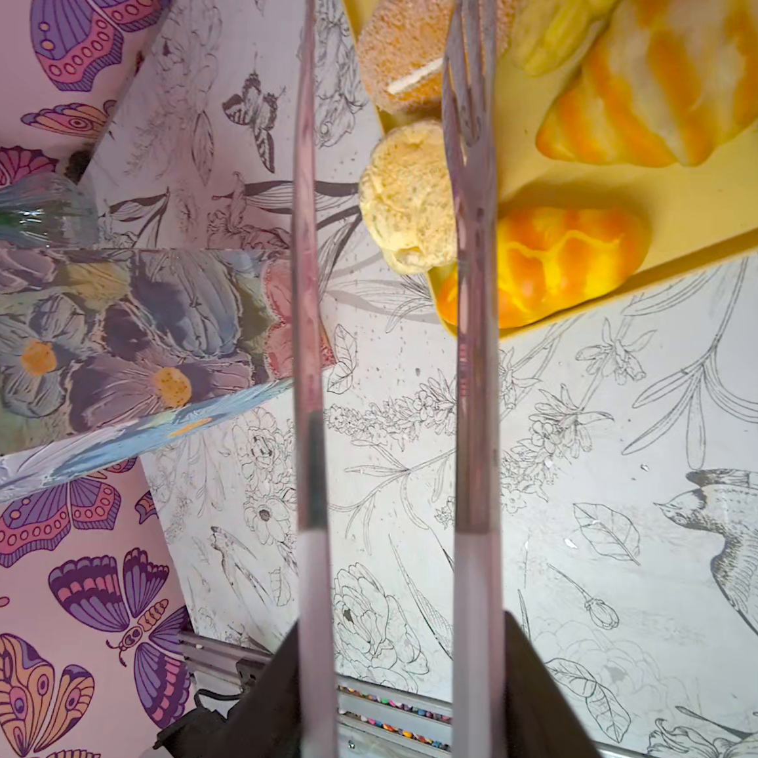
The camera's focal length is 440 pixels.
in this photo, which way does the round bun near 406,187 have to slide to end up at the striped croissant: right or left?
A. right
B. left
A. right
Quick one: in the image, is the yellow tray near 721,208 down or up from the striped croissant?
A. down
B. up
A. down
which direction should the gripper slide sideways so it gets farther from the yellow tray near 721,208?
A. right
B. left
B. left
